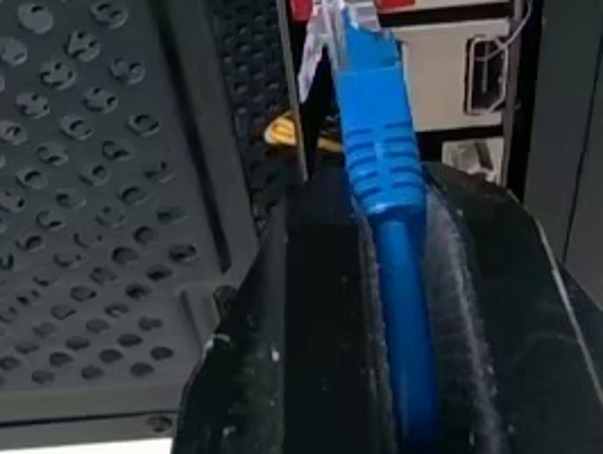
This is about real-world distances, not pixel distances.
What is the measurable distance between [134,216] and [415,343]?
0.287 ft

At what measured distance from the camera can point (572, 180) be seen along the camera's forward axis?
0.465 feet

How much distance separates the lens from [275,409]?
0.06 meters

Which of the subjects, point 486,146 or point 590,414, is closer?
point 590,414

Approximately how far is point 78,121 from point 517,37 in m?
0.07

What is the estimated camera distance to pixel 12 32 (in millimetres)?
120

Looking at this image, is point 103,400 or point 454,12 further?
point 103,400

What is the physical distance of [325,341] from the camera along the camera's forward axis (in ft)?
0.22

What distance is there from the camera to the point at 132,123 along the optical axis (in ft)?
0.45

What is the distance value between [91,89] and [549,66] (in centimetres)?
6.6

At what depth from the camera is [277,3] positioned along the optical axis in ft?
0.40

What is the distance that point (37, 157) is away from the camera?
0.14 metres

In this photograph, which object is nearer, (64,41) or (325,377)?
(325,377)

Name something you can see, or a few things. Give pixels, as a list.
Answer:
- blue cable (379,141)

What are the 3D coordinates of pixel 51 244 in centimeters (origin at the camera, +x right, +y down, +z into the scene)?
(-4.4, 0.3, 15.9)

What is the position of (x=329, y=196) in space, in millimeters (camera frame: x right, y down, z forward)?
(3, -3, 87)

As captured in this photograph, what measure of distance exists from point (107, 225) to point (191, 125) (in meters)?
0.03

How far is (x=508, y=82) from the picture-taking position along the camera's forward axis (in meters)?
0.13
